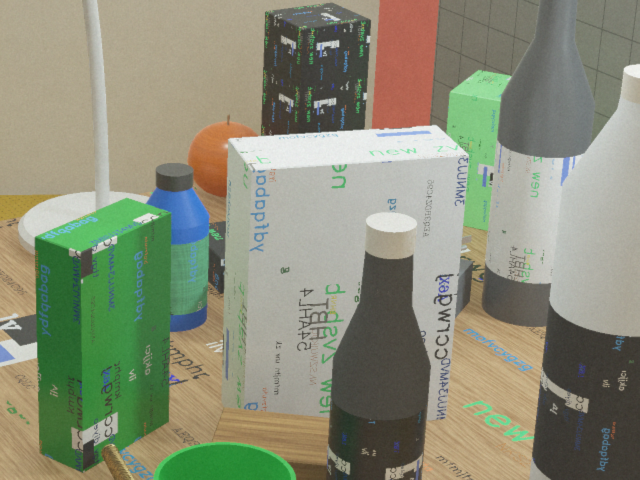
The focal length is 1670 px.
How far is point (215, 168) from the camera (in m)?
1.574
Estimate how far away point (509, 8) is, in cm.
166.5
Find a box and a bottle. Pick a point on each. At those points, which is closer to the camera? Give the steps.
Box: pixel (103, 331), depth ≈ 111.7 cm
Bottle: pixel (381, 366), depth ≈ 98.6 cm
Compare the depths: 98.6 < 111.7
Closer: bottle
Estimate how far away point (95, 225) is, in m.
1.116
